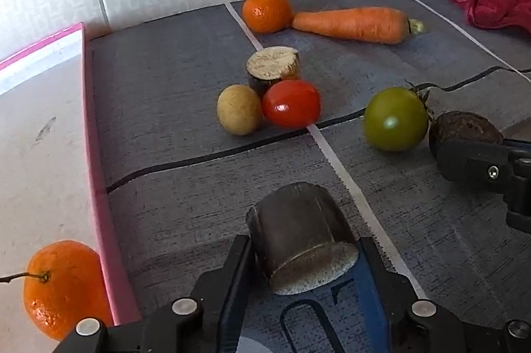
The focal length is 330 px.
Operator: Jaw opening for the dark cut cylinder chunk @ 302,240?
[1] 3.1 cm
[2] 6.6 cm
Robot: 1
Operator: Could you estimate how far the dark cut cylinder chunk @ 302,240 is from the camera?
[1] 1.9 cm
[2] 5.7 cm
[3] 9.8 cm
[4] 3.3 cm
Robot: 3
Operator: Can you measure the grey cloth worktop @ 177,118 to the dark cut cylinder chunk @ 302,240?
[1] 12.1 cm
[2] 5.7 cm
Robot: 1
